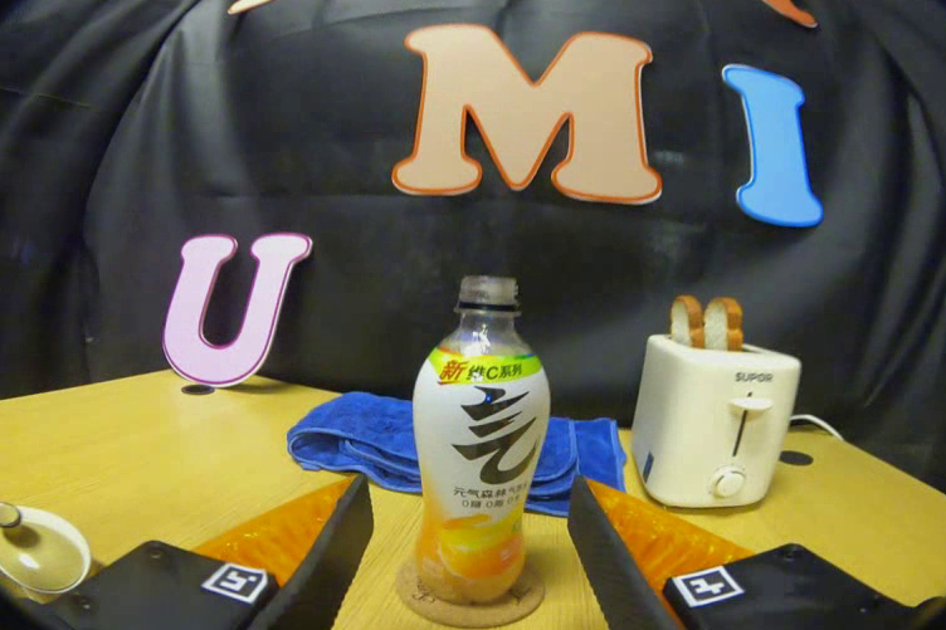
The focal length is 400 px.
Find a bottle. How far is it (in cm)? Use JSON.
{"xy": [478, 382], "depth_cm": 15.1}
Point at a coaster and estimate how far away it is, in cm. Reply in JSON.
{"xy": [501, 613], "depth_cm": 18.3}
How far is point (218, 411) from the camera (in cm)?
48.1
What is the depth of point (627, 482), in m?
0.39
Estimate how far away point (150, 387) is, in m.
0.52
